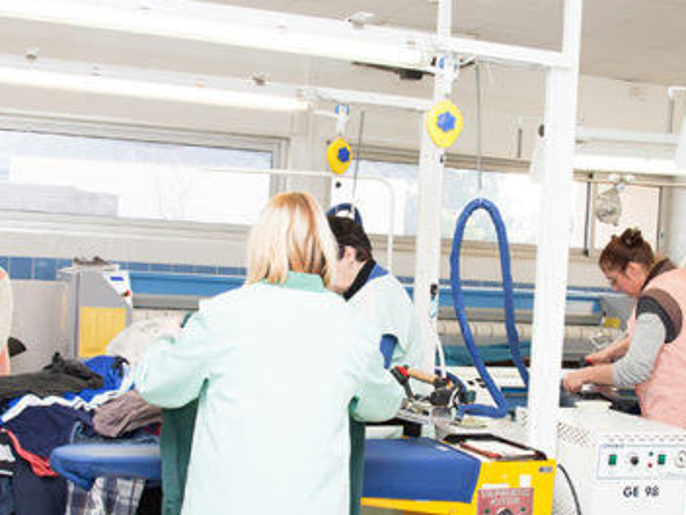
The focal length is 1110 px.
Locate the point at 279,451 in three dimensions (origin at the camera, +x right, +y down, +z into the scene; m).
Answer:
(-0.14, 0.43, 2.44)

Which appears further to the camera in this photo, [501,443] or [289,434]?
[501,443]

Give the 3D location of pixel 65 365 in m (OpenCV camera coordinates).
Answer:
(-0.97, 0.38, 3.95)

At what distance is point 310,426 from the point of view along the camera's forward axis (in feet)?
8.10

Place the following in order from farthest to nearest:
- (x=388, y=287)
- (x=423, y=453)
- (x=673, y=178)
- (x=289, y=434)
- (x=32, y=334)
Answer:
1. (x=673, y=178)
2. (x=32, y=334)
3. (x=388, y=287)
4. (x=423, y=453)
5. (x=289, y=434)

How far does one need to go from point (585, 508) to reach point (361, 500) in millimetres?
732

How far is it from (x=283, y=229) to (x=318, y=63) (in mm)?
4964

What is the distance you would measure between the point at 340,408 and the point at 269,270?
0.36m

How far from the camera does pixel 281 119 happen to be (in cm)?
737

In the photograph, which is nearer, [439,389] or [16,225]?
[439,389]

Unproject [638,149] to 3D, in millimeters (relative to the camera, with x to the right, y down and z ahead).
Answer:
(1408, -515, 5233)

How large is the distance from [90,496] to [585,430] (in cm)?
144

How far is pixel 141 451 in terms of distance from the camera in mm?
2809

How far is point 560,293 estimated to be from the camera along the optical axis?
3.27m

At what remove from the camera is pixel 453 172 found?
8154 mm

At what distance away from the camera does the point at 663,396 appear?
4.18 meters

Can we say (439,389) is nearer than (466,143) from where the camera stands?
Yes

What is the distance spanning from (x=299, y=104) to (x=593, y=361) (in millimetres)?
2157

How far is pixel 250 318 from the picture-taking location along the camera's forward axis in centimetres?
249

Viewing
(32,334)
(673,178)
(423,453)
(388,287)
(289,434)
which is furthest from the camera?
(673,178)

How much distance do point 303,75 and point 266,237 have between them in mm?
4931

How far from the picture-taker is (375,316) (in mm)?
3687

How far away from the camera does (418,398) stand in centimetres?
359
